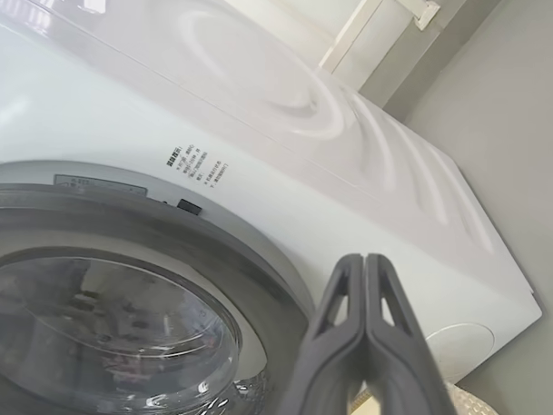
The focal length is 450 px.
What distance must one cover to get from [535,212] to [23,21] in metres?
0.635

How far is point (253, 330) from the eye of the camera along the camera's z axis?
1.490ft

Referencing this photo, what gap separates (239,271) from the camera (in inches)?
15.48

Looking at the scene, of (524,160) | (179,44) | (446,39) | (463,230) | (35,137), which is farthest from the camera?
(446,39)

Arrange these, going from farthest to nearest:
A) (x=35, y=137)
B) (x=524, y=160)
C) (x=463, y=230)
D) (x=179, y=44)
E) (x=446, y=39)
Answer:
(x=446, y=39) > (x=524, y=160) > (x=463, y=230) > (x=179, y=44) > (x=35, y=137)

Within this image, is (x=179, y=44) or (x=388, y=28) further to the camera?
(x=388, y=28)

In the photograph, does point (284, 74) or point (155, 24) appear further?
point (284, 74)

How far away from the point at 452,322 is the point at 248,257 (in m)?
0.268

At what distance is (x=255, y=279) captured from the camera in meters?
0.398

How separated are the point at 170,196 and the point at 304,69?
318 mm

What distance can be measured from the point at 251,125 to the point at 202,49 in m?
0.117

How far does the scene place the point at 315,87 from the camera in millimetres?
596

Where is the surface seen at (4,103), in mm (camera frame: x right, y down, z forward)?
(-206, -80, 365)

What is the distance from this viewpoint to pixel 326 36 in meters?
1.105

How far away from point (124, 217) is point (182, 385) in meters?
0.312

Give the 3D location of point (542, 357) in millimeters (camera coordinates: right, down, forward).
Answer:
(319, 183, 495)

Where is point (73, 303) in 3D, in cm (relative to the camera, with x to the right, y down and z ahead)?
(-21.7, 10.4, 51.4)

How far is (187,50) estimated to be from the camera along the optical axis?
0.451 metres

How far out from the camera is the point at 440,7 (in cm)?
101.2

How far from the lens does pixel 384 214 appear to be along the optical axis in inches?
17.19

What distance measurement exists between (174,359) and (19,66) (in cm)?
37.1

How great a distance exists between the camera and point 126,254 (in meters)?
0.402
